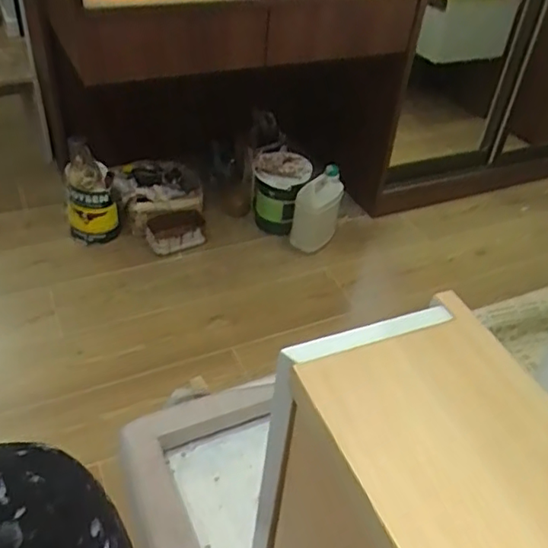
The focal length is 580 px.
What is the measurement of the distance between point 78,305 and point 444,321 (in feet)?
4.176

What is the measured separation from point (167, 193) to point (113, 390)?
0.717 m

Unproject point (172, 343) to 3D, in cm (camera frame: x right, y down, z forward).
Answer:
(-26.6, 18.2, 152.8)

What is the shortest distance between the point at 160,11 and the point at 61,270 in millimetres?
782

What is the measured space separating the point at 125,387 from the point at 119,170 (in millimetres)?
715

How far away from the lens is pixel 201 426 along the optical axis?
34.67 inches

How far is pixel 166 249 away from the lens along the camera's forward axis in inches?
70.08

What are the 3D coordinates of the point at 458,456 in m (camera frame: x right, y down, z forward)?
(0.136, 0.134, 0.429)

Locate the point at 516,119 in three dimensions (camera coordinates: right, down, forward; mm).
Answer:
(895, -572, 2157)

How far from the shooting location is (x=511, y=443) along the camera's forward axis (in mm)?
443

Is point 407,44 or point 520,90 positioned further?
point 520,90

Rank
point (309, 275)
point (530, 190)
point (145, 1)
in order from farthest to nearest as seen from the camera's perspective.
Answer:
point (530, 190) > point (309, 275) > point (145, 1)

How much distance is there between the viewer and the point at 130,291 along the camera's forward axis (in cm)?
168.9

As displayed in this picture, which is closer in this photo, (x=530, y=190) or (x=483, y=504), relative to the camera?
(x=483, y=504)

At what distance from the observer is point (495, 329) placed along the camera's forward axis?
3.609 feet

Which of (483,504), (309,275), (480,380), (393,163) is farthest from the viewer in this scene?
(393,163)

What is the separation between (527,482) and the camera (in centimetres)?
41.8

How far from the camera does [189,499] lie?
2.697ft

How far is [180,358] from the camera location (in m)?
1.498

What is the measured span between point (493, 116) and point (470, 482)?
203.3 cm

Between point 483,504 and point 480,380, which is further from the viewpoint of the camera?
point 480,380

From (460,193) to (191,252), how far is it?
1.037m

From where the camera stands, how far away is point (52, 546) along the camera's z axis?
32.6 centimetres
